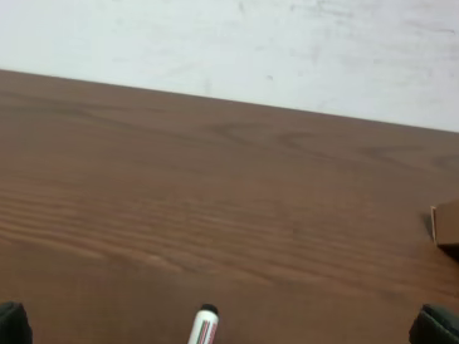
Estimate the distance from the camera to the white whiteboard marker. Answer in centimetres. Number only. 26.9
left/right distance from the fingertips to the white whiteboard marker
Answer in centimetres. left 0.6
